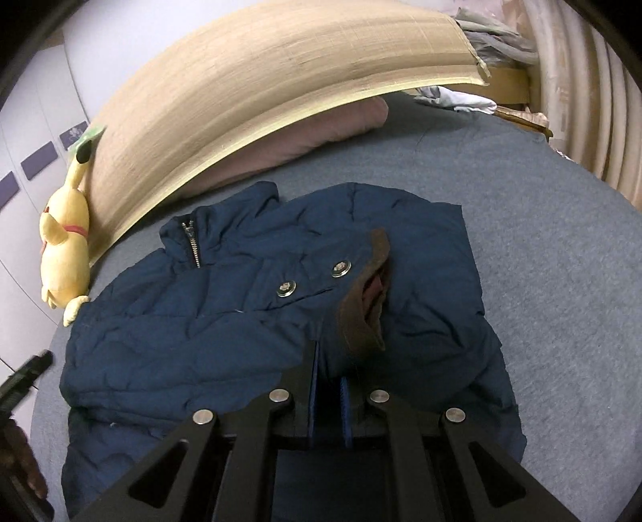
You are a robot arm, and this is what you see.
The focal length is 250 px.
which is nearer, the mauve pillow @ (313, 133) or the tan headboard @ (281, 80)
The tan headboard sits closer.

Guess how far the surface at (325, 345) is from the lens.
Estimated at 4.5 inches.

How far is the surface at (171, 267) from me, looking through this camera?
Roughly 10.1 inches.

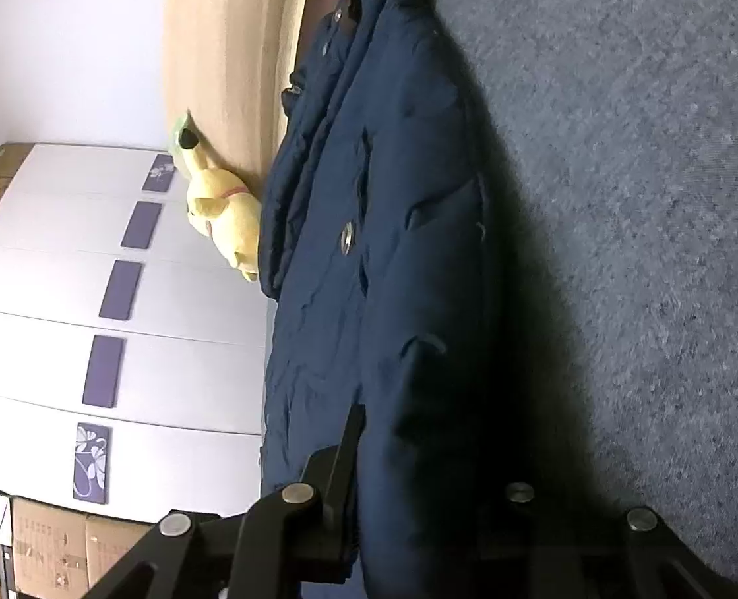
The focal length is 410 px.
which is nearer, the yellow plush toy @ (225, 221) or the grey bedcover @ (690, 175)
The grey bedcover sits closer.

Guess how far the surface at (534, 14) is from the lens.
Estimated at 4.0 inches.

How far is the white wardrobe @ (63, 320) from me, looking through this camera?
Roughly 56.0 inches.

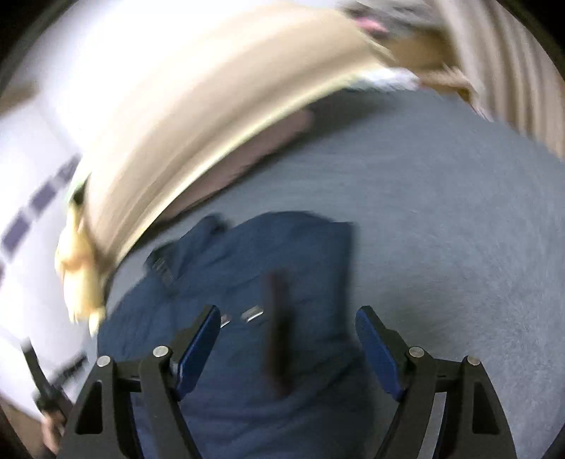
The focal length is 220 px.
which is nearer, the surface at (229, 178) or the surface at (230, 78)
The surface at (230, 78) sits closer.

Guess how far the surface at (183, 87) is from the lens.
Estimated at 12.5 inches.

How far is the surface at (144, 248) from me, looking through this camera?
Roughly 19.9 inches.

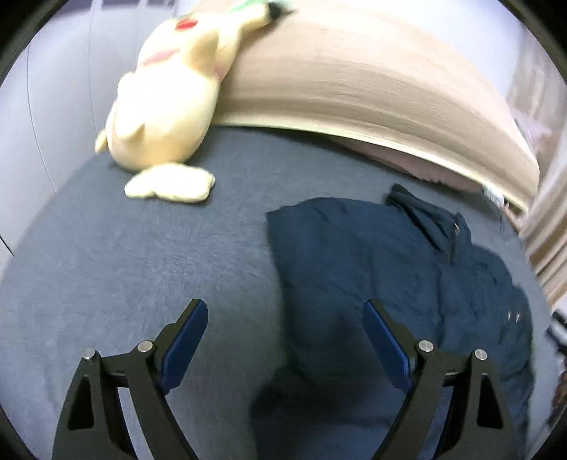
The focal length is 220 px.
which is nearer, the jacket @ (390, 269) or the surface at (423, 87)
The jacket @ (390, 269) sits closer.

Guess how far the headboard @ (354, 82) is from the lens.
Estimated at 12.9 inches.

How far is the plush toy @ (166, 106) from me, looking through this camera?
Roughly 8.5 inches.

